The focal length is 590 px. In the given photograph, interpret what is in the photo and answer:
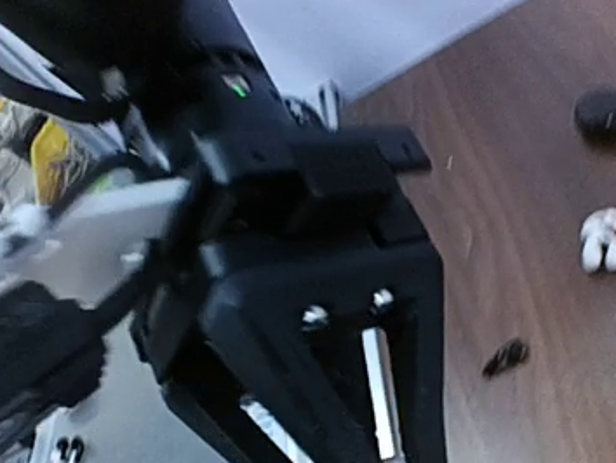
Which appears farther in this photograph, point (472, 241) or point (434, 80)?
point (434, 80)

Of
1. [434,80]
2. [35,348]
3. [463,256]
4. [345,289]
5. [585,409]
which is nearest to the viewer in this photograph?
[35,348]

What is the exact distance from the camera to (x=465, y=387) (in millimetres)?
375

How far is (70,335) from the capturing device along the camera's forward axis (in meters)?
0.119

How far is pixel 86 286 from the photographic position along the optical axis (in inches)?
5.06

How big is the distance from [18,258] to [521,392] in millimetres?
318

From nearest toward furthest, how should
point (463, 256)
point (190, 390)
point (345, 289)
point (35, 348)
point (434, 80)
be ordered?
point (35, 348) → point (345, 289) → point (190, 390) → point (463, 256) → point (434, 80)

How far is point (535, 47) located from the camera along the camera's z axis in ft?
1.813

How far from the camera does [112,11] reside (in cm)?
14.7

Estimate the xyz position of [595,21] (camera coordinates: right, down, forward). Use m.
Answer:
(0.286, -0.214, 0.519)

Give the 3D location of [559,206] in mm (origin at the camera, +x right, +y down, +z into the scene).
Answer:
(189, -21, 417)

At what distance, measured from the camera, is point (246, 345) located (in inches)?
4.93

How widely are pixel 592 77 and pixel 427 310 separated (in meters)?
0.428

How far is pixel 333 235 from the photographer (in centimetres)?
14.5

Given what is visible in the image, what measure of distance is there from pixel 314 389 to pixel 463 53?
575 mm

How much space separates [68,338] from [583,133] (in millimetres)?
441

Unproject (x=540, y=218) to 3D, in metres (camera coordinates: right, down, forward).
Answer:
(0.175, -0.011, 0.423)

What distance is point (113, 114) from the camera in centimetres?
18.1

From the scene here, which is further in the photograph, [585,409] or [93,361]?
[585,409]

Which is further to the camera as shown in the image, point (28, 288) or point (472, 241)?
point (472, 241)

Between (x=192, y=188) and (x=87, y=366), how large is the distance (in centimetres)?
4.7

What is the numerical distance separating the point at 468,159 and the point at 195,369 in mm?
407

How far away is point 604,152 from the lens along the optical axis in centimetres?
42.0
